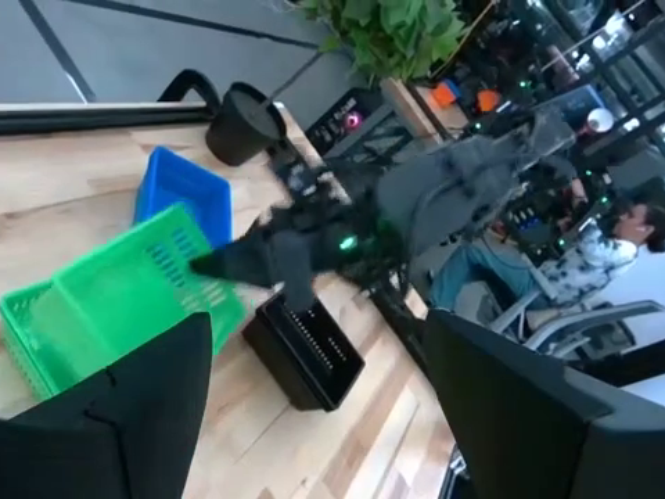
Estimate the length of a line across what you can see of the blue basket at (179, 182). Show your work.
Physical span ≈ 12.0 cm
Edges: (141, 182), (231, 211)
Span in the image = √((231 - 141)² + (211 - 182)²) = 95 px
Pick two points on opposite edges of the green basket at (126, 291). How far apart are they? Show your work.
Physical span ≈ 16.6 cm
Edges: (23, 371), (200, 276)
Span in the image = √((200 - 23)² + (371 - 276)²) = 201 px
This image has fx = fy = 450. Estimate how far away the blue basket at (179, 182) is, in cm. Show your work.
Distance from the camera = focal length · physical span / span in the image = 450 · 12.0 / 95 = 56.8 cm
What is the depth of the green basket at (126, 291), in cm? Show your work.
Distance from the camera = focal length · physical span / span in the image = 450 · 16.6 / 201 = 37.2 cm
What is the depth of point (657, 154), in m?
3.565
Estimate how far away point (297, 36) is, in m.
4.372
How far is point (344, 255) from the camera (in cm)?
36.9
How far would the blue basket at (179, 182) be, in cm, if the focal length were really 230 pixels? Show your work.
Distance from the camera = focal length · physical span / span in the image = 230 · 12.0 / 95 = 29.1 cm
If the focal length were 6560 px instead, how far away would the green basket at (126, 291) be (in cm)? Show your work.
Distance from the camera = focal length · physical span / span in the image = 6560 · 16.6 / 201 = 541.8 cm
